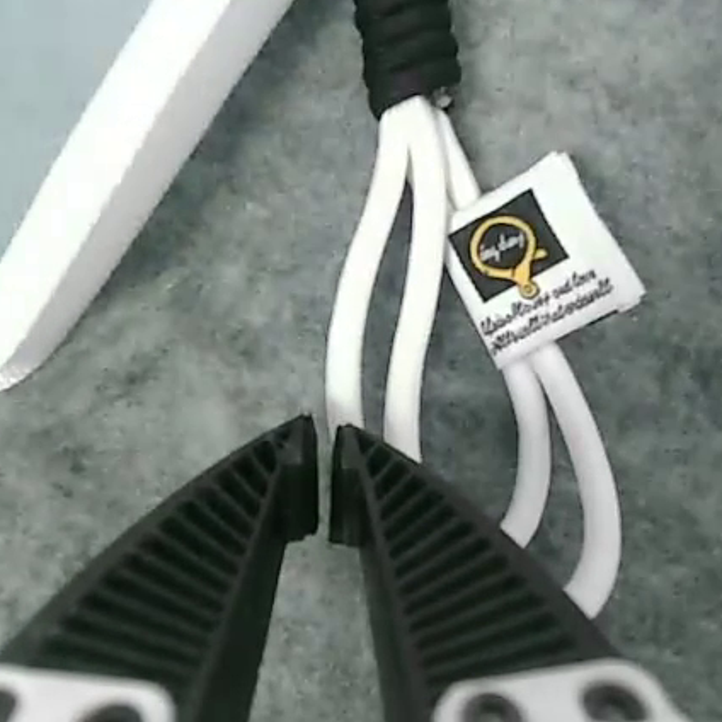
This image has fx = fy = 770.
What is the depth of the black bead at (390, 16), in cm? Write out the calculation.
True size ≈ 2.0 cm
Edge pixels: (354, 21), (451, 9)
Size in pixels = sqrt((451 - 354)^2 + (21 - 9)^2) = 98 px
Distance = focal length * true size / size in pixels = 770 * 2.0 / 98 = 15.7 cm
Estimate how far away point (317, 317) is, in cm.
16.7
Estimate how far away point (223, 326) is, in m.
0.169
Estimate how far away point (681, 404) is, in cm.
16.0
